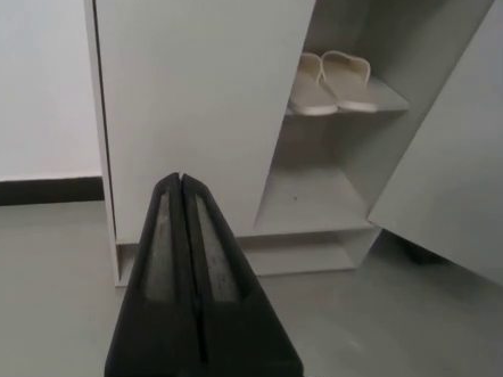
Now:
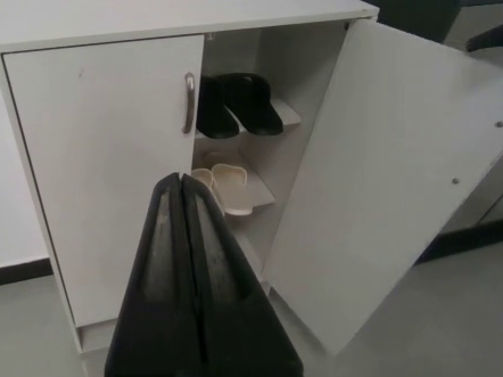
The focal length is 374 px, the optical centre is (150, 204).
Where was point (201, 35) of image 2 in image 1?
out of view
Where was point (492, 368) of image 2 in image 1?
out of view
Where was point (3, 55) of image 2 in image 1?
out of view
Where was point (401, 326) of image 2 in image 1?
out of view
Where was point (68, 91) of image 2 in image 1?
out of view
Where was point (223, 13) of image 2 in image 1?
out of view
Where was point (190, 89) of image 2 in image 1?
out of view
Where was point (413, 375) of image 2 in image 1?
out of view
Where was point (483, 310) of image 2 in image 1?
out of view
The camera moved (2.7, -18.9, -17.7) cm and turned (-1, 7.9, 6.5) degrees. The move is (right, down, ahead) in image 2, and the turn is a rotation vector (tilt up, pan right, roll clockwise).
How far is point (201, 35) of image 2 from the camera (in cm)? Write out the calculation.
Match in image 1: out of view, so can't triangulate
Depth ≈ 40.7 cm
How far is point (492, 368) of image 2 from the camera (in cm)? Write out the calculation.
Match in image 1: out of view, so can't triangulate
Depth ≈ 87.2 cm
